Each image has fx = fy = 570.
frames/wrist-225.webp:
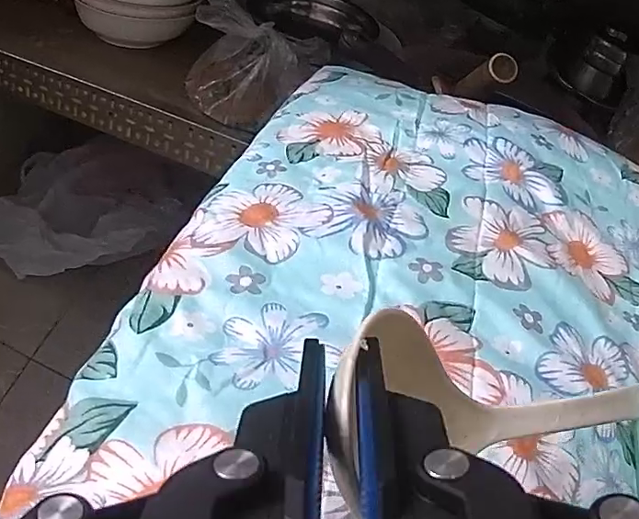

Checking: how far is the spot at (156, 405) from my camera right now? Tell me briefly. The camera is 0.200 m from the spot at (156, 405).
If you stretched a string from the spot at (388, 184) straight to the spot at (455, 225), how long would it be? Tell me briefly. That's roughly 0.048 m.
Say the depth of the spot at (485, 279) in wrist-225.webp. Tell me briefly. I'd estimate 0.290 m.
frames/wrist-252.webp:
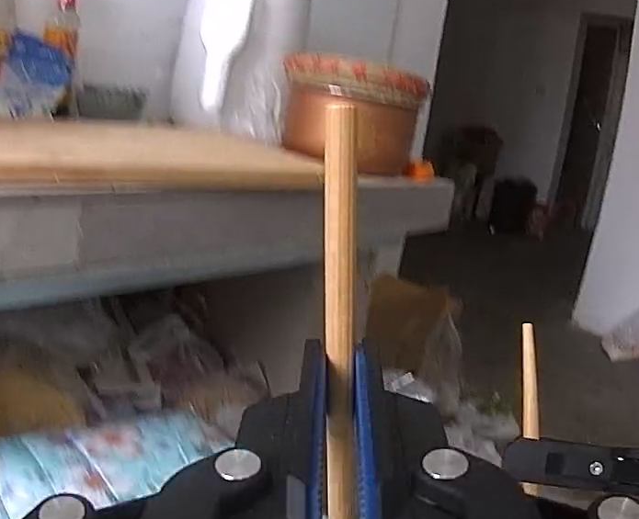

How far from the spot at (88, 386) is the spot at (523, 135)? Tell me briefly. About 4.716 m apart.
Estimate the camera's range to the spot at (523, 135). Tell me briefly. Around 4.747 m.
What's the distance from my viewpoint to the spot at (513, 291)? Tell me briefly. 3.137 m from the camera.
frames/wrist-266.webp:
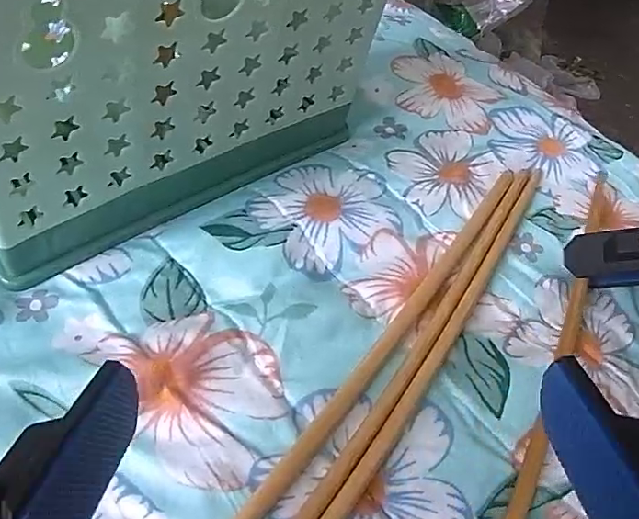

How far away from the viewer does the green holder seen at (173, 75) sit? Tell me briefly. It's 0.181 m away.
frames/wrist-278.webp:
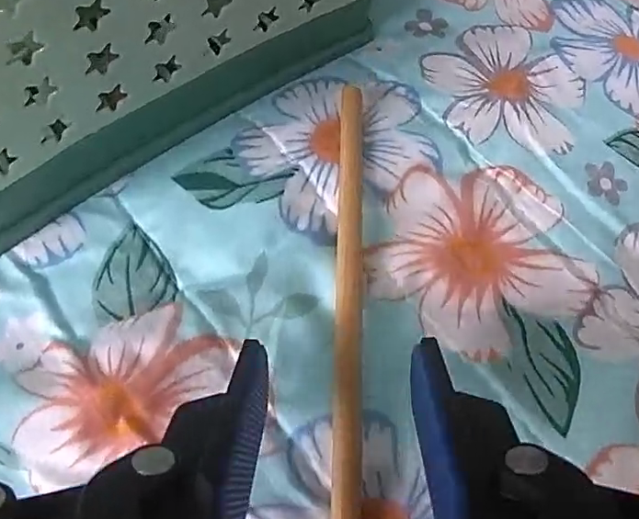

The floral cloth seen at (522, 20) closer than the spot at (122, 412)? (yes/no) no
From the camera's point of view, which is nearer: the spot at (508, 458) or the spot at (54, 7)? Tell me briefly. The spot at (508, 458).
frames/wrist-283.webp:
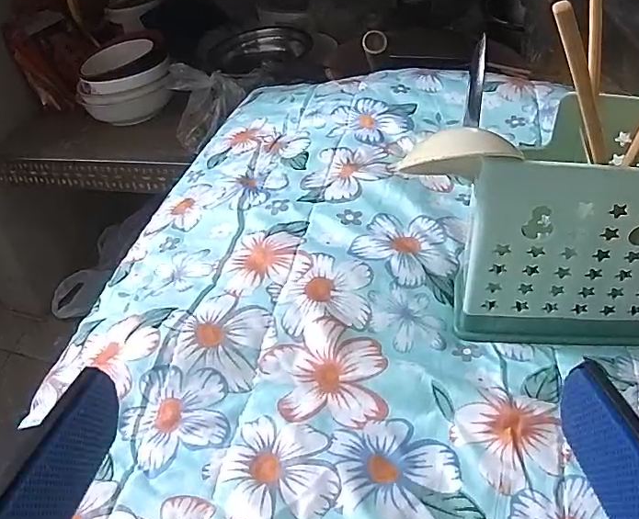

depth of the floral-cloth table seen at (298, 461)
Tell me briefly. Estimated at 0.279 m.
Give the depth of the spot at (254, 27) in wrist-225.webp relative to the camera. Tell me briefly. It's about 0.568 m away.
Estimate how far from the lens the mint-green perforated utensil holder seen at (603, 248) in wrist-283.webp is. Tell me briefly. I'd say 0.277 m.
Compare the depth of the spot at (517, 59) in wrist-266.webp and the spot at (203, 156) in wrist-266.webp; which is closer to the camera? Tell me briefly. The nearer one is the spot at (203, 156) in wrist-266.webp.
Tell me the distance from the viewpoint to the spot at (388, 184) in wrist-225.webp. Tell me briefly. The camera is 0.335 m from the spot at (388, 184) in wrist-225.webp.
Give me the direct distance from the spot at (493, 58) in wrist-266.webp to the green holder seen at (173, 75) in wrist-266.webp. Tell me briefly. It's about 0.257 m.
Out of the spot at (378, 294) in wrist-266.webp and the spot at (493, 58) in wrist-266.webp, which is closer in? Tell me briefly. That would be the spot at (378, 294) in wrist-266.webp.
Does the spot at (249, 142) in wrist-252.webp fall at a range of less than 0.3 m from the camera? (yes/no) no
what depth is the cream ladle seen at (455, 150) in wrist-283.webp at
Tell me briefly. Maybe 0.233 m.
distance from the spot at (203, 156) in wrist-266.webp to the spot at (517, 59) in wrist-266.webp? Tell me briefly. It's about 1.115 m.
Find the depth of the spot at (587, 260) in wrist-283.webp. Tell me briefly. Estimated at 0.284 m.
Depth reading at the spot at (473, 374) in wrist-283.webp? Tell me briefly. Roughly 0.320 m from the viewpoint.
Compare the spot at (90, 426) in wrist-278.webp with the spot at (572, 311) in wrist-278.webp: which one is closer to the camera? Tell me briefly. The spot at (90, 426) in wrist-278.webp is the nearer one.
